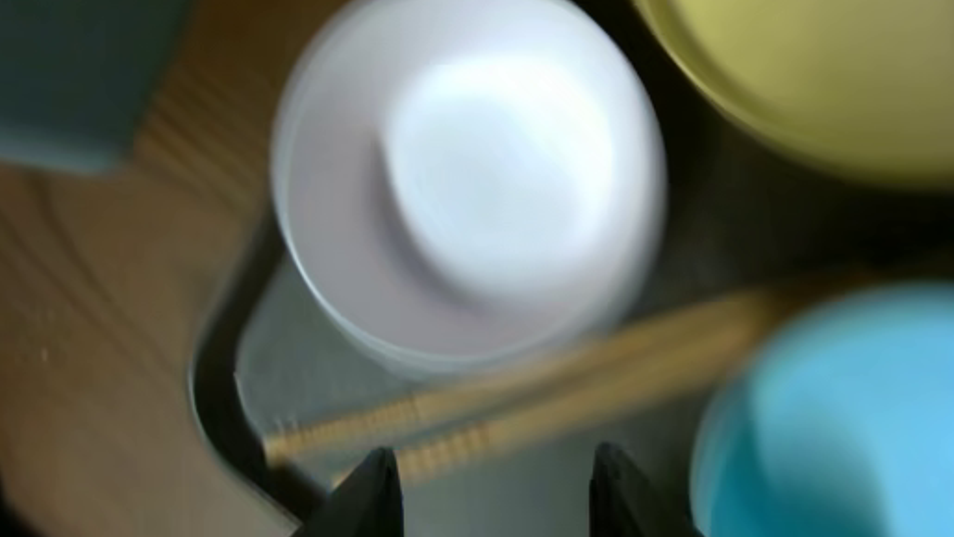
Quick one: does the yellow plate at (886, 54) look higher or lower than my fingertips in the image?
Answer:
Higher
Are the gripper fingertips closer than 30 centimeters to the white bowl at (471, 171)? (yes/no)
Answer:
Yes
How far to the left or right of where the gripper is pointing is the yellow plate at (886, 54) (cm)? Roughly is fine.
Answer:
Right by 13 centimeters
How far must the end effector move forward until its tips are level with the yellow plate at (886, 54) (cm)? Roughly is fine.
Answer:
13 centimeters
